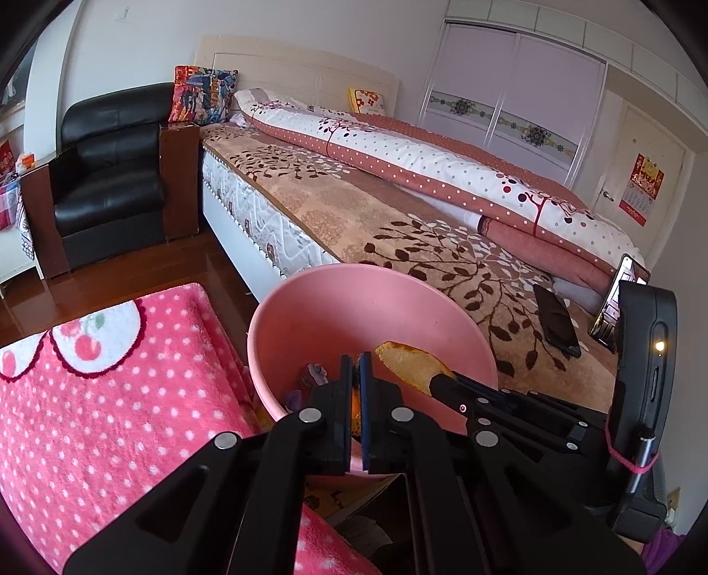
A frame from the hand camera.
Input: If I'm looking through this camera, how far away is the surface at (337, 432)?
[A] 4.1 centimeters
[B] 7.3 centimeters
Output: B
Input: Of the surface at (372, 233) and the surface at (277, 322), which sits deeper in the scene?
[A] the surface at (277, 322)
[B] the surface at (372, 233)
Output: B
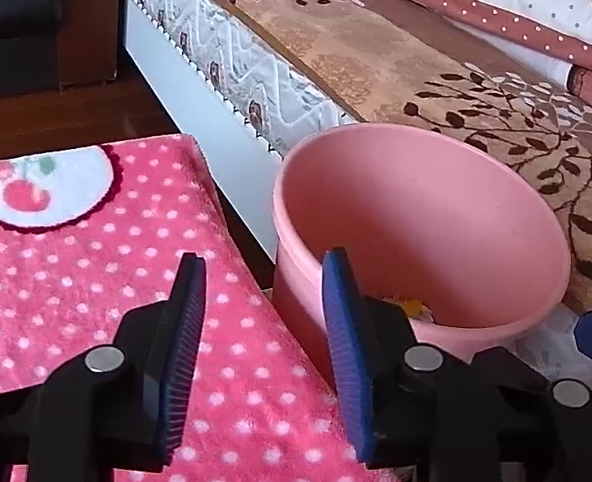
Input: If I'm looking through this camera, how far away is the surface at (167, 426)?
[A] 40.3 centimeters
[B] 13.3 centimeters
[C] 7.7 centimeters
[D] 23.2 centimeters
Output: C
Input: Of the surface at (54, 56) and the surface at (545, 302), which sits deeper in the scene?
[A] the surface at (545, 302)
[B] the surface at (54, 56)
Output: B
